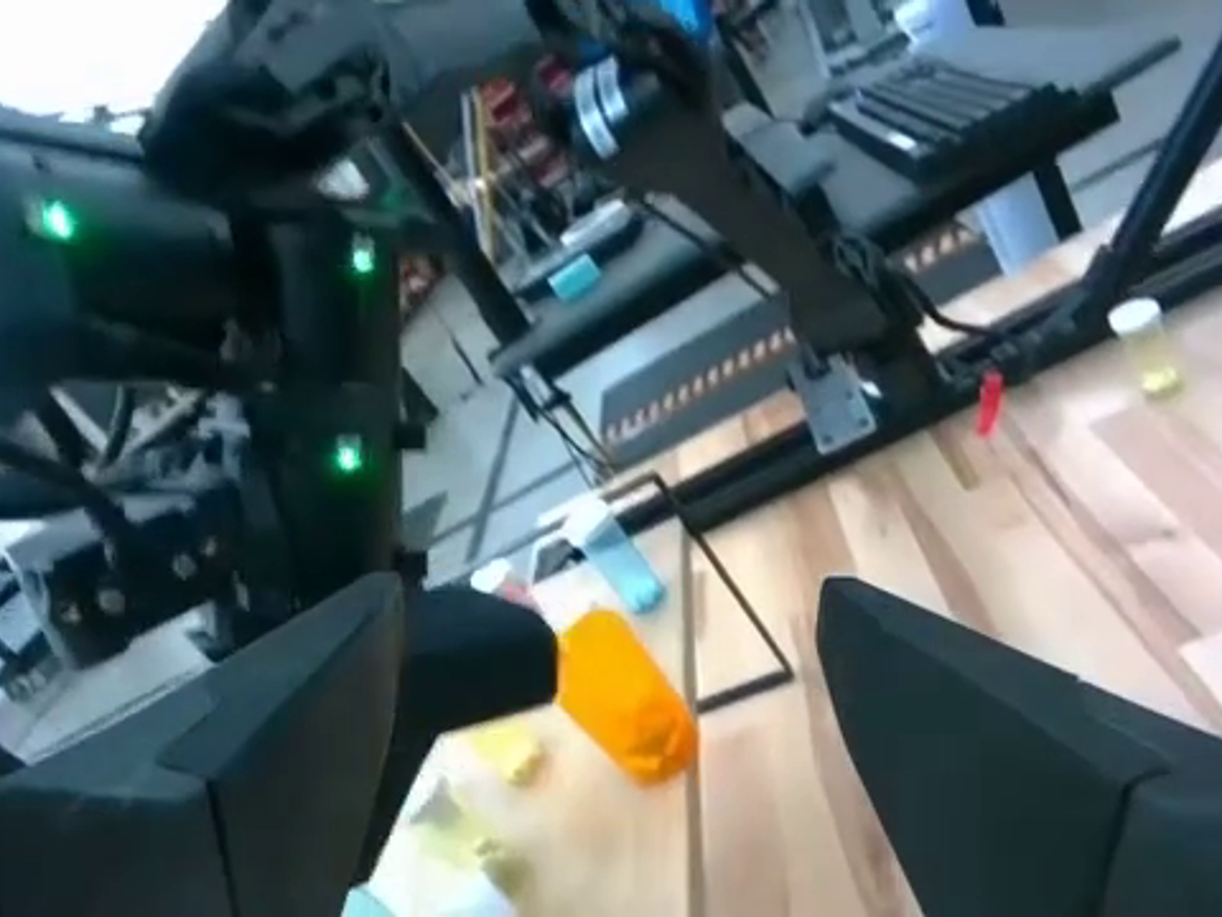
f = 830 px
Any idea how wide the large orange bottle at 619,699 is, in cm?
4.0 cm

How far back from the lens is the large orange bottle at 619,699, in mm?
335 mm

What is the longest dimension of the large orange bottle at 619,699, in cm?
7.3 cm

